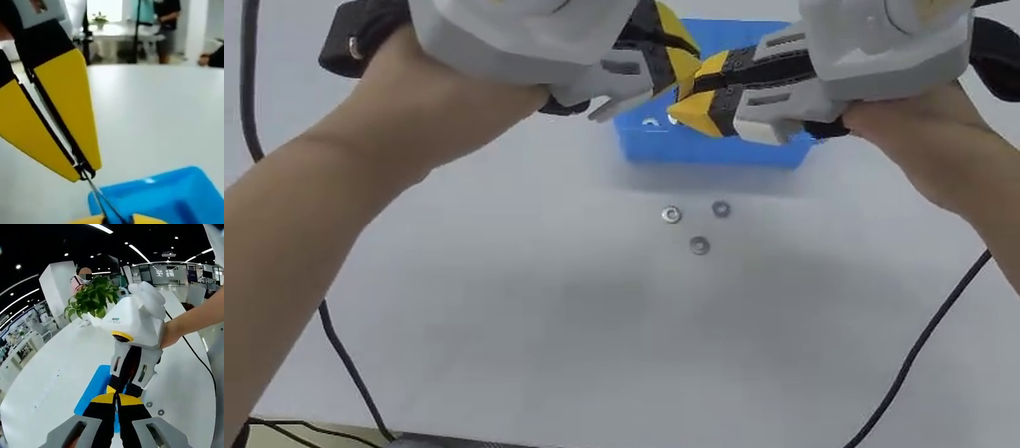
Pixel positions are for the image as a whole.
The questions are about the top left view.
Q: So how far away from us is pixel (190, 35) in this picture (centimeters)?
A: Roughly 338 cm.
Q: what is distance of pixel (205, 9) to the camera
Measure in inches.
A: Roughly 109 in.
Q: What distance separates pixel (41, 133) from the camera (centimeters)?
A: Roughly 6 cm.
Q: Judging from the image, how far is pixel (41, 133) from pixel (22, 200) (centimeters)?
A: Roughly 19 cm.
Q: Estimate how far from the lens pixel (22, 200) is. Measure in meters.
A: Roughly 0.19 m.
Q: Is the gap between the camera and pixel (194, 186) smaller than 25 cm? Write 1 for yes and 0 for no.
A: 1
